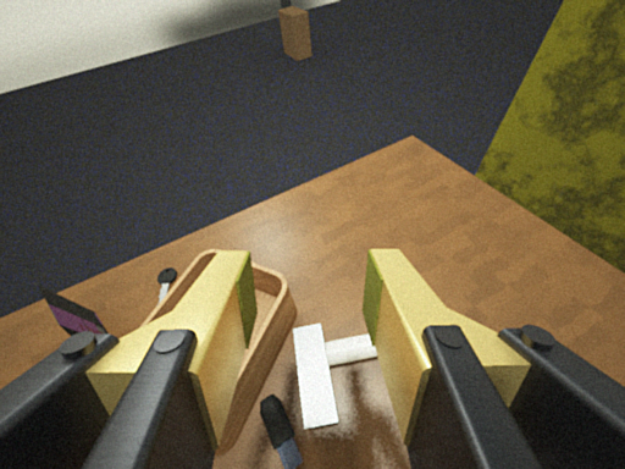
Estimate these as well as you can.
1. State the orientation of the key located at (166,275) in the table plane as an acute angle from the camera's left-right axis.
73°
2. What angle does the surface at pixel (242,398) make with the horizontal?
90°
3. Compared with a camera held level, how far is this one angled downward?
52°
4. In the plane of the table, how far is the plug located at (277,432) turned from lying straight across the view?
59°
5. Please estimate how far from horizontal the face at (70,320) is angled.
90°
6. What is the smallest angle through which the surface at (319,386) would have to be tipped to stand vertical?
90°
